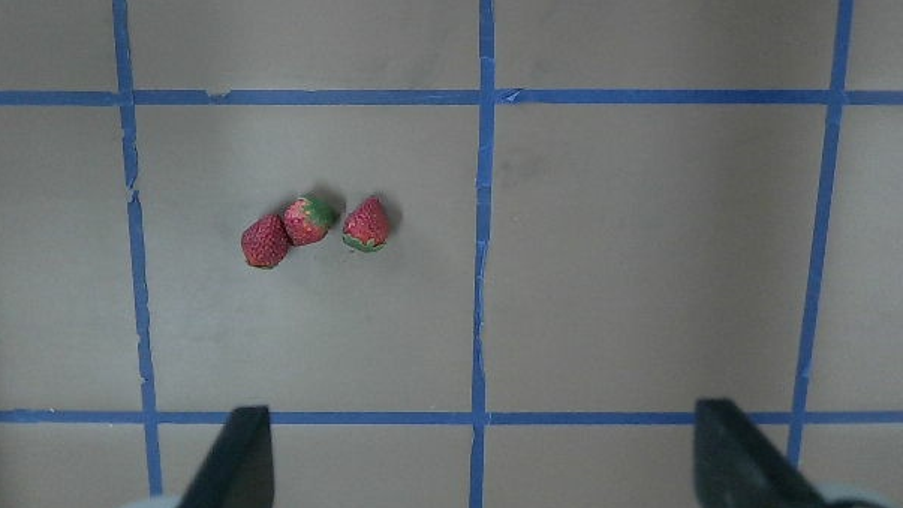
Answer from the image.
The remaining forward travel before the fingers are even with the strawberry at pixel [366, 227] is 29.9 cm.
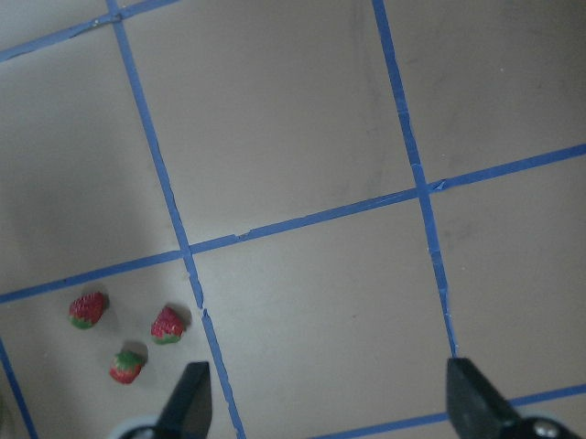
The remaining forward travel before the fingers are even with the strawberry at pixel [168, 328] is 25.3 cm.
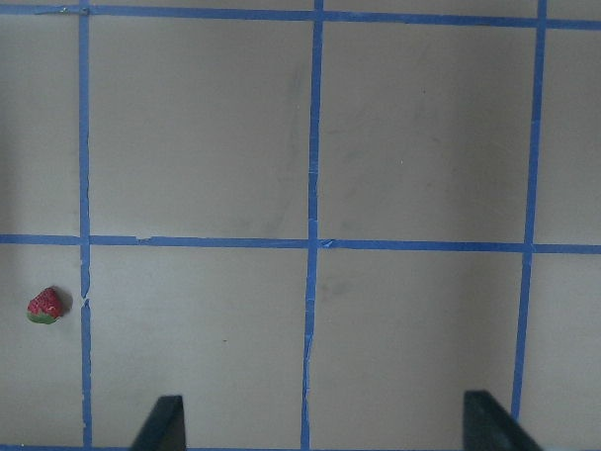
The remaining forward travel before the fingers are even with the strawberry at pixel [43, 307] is 30.5 cm.
